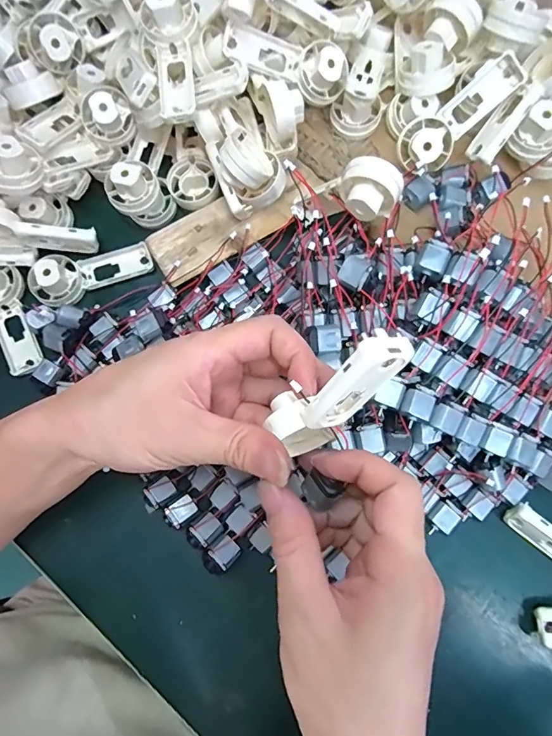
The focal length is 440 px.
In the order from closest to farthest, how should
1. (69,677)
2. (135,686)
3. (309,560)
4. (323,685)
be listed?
(323,685)
(309,560)
(69,677)
(135,686)

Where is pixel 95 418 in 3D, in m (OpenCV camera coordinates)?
(-0.084, 0.024, 0.205)

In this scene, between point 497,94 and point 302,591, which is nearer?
point 302,591

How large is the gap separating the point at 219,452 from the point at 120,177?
0.772 ft

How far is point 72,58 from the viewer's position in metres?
0.345

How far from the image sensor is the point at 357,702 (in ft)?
0.537

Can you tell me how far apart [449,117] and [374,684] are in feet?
1.171

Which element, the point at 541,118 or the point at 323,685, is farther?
the point at 541,118

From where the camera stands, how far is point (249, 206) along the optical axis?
0.334 metres

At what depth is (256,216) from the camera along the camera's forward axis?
349 millimetres

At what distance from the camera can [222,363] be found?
217 mm

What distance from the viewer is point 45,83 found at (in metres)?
0.328

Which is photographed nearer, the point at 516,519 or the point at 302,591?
the point at 302,591

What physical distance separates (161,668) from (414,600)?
21.6 cm

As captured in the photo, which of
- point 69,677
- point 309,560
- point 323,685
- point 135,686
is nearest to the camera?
point 323,685

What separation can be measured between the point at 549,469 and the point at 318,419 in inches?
7.75

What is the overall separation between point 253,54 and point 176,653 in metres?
0.430

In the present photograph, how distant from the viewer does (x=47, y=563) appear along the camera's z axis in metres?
0.319

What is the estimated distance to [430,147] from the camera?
317 mm

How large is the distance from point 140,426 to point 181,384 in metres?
0.027

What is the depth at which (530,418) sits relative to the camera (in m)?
0.286

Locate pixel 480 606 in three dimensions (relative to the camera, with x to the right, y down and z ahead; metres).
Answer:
(0.206, 0.240, 0.443)

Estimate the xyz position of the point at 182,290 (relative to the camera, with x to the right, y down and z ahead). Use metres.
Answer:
(-0.072, -0.060, 0.339)
